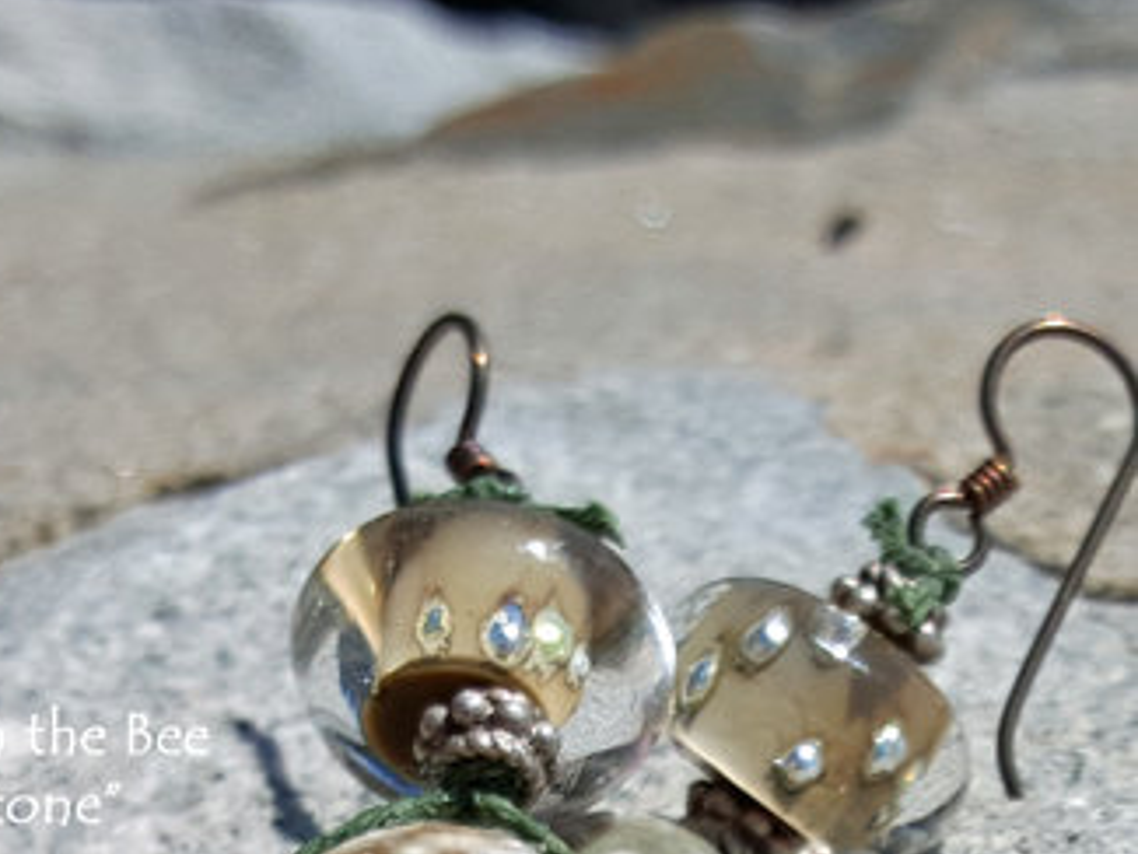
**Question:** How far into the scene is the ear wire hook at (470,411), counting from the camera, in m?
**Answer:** 0.150m

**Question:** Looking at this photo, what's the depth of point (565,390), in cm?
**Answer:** 18.8cm

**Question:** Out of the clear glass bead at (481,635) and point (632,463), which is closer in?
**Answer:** the clear glass bead at (481,635)

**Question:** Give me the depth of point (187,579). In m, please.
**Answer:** 0.168m

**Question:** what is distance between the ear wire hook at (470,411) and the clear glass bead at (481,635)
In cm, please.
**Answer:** 1.8cm

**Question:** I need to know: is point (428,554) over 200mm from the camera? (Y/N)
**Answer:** N

